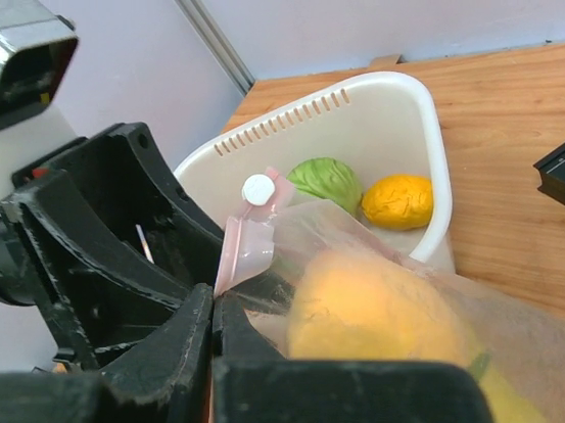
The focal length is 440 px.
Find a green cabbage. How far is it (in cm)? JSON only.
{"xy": [322, 178], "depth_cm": 50.3}
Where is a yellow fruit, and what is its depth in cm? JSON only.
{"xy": [397, 198], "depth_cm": 47.3}
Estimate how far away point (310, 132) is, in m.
0.53
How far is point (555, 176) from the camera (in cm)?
40.6
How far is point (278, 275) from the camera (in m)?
0.15
